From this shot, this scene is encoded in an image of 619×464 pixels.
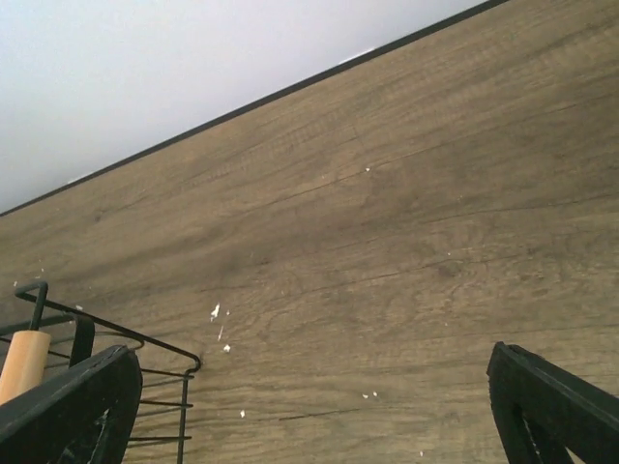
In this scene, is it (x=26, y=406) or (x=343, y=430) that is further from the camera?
(x=343, y=430)

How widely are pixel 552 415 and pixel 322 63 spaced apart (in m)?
0.529

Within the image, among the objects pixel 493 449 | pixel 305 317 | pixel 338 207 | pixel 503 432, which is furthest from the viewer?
pixel 338 207

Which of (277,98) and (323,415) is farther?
(277,98)

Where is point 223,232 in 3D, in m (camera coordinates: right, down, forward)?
(-0.101, 0.001, 0.456)

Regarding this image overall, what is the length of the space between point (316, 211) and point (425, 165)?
12.1cm

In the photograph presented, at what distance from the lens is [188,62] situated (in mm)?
507

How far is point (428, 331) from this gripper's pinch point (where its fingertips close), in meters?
0.242

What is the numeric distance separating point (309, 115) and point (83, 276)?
0.390m

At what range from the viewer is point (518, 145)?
1.137 ft

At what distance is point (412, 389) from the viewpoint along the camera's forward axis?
0.975 ft

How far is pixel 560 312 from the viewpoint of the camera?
27.8 cm

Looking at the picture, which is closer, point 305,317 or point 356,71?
point 305,317

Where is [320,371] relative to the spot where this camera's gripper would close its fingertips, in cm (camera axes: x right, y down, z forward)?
(1.0, 9.0, 23.9)

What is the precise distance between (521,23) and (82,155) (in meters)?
0.665

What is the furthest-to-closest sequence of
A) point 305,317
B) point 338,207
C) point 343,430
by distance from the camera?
point 338,207 > point 305,317 > point 343,430

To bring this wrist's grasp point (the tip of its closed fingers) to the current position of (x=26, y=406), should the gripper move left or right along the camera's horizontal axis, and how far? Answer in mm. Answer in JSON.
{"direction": "left", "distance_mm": 49}

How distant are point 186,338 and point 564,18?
0.521 metres

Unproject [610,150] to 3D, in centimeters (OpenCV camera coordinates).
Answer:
(25.3, -6.8, 31.1)

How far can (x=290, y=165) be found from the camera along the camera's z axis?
457mm

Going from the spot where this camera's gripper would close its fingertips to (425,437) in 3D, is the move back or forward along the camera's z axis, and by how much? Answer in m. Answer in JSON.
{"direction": "forward", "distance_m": 0.185}

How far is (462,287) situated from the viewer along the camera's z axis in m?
0.315

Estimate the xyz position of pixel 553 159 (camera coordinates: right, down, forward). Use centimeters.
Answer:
(21.6, -6.3, 32.7)

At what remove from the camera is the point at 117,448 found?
8.5 cm

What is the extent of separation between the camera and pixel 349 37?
49.4 cm

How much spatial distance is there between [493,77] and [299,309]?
0.311m

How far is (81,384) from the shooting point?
0.073 meters
